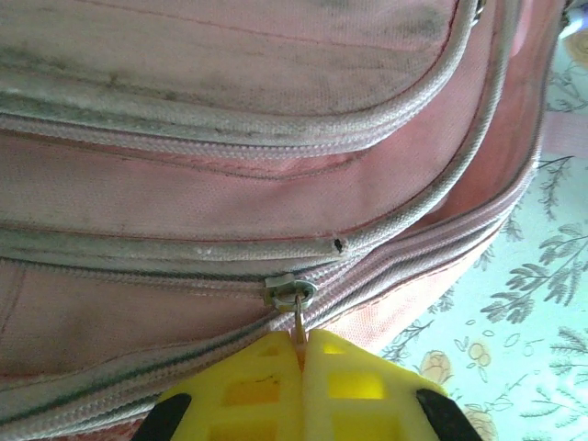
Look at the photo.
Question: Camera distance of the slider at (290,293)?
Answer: Approx. 11.3 centimetres.

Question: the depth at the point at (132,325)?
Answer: Approx. 11.2 centimetres.

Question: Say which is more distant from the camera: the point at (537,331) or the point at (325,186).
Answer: The point at (537,331).

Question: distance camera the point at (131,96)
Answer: Approx. 10.0 centimetres.

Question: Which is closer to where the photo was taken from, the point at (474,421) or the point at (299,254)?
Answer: The point at (299,254).

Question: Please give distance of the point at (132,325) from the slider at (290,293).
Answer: Approx. 5.1 centimetres.

